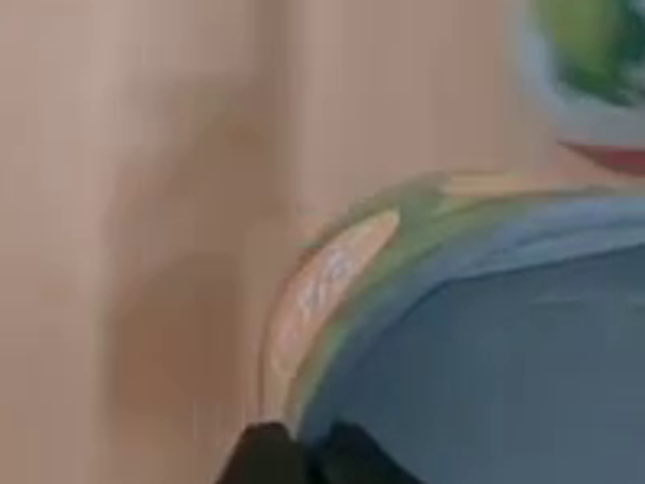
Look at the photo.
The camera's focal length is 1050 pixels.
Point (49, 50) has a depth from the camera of 0.35 meters.
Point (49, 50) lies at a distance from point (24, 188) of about 0.05 meters.
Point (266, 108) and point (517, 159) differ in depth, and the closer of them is point (517, 159).
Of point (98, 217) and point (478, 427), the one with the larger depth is point (98, 217).
